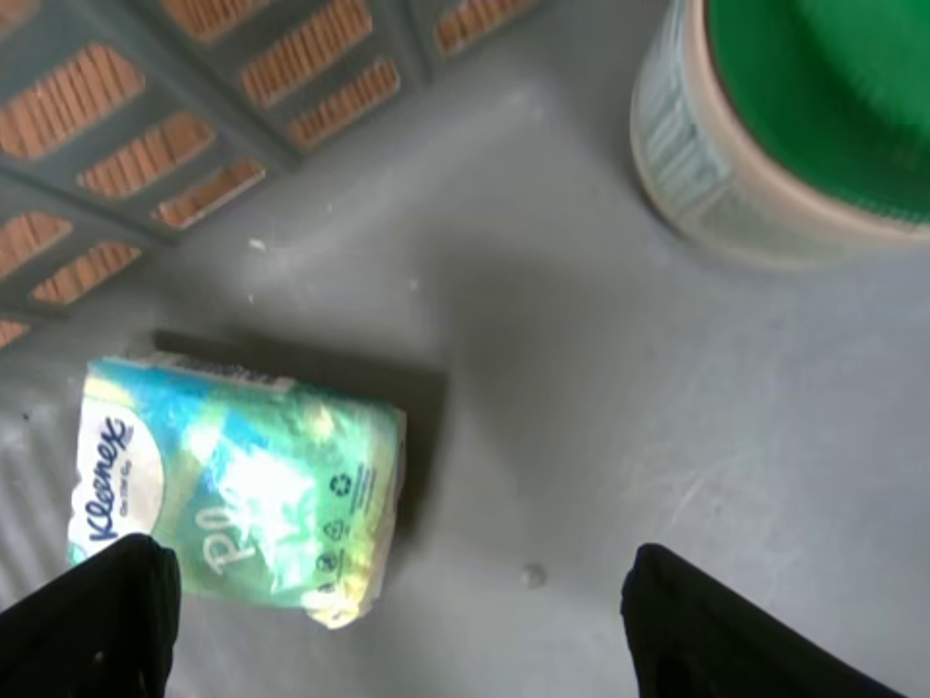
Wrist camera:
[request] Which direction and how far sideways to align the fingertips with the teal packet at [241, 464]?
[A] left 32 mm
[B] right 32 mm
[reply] A
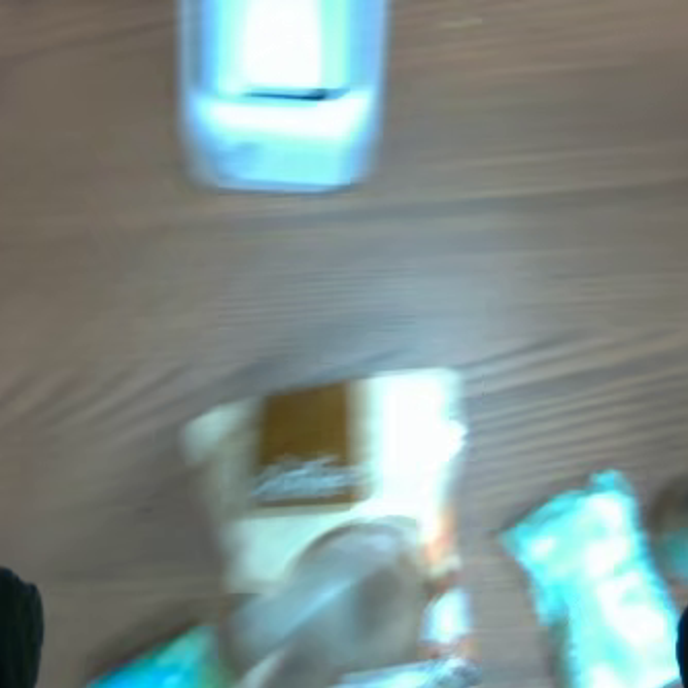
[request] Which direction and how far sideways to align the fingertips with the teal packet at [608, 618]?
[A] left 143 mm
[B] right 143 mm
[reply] B
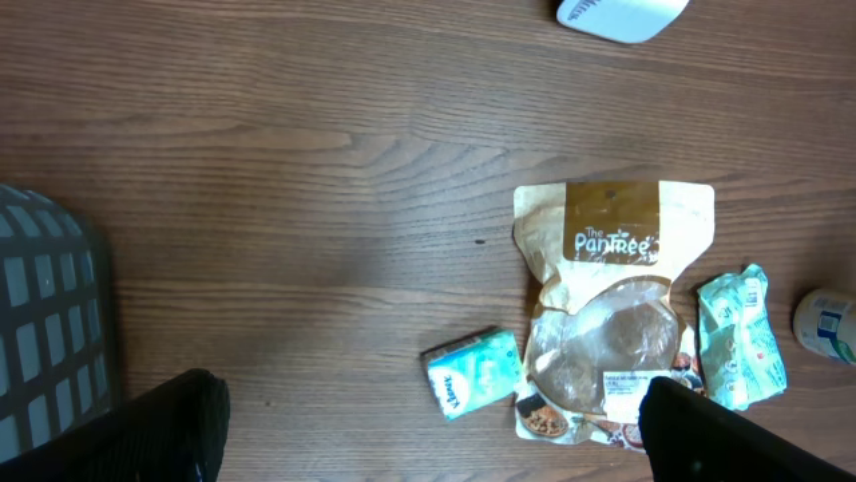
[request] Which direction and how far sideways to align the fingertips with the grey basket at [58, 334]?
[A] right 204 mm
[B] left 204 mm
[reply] B
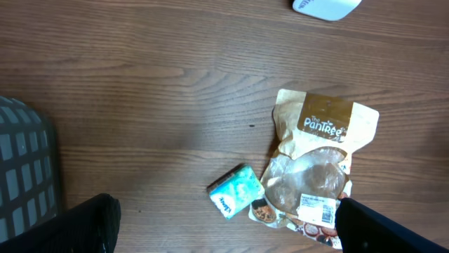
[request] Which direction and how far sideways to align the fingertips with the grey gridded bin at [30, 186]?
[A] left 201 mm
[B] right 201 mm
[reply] A
